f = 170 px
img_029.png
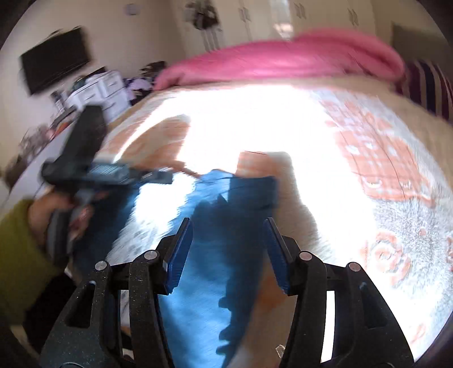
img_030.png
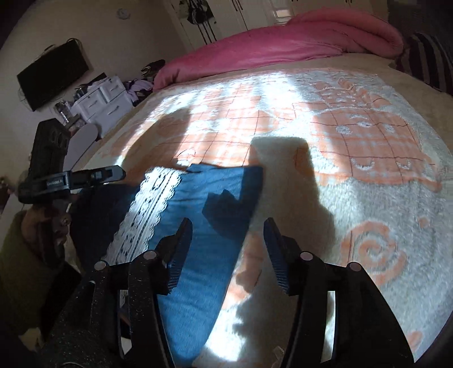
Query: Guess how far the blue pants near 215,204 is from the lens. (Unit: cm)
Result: 19.5
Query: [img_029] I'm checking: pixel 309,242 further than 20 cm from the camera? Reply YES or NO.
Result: NO
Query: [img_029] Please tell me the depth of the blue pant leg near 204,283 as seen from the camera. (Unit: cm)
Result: 14.6
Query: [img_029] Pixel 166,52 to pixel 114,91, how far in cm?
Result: 160.0
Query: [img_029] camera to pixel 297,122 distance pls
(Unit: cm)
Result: 33.2
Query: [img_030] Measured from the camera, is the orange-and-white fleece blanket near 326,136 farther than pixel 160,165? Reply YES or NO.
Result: NO
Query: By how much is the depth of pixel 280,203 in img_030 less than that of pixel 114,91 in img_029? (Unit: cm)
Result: 110.0
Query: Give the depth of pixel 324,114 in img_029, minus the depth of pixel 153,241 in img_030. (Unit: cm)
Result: 15.6
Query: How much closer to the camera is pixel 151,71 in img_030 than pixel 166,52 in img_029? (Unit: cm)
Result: 36.4
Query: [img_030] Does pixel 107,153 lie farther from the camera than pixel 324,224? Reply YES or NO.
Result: YES
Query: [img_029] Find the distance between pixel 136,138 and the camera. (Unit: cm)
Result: 46.0
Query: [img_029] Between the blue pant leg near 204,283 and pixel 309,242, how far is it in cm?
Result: 11.1
